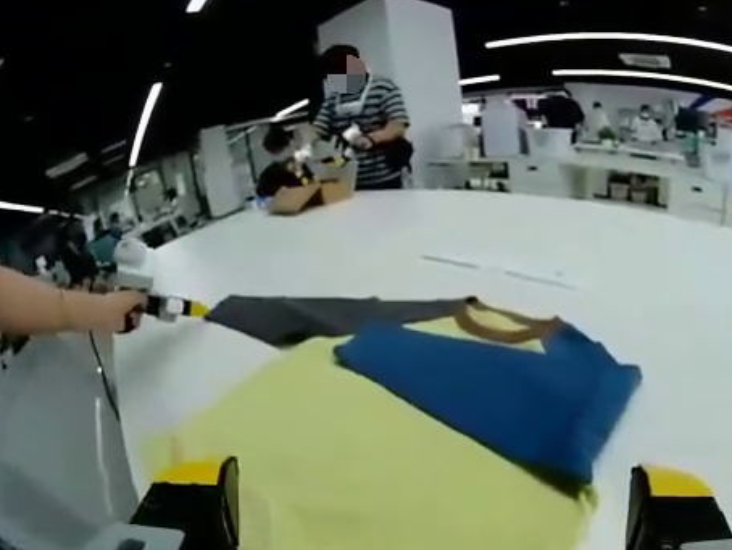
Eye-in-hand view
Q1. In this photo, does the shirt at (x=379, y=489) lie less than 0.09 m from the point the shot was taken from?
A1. no

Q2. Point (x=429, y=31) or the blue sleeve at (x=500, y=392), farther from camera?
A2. point (x=429, y=31)

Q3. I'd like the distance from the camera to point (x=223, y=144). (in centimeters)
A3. 527.1

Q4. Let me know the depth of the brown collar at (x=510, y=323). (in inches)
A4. 14.4

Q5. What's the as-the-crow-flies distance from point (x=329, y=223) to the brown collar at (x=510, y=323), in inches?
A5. 30.2

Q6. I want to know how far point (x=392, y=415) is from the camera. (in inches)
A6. 10.7

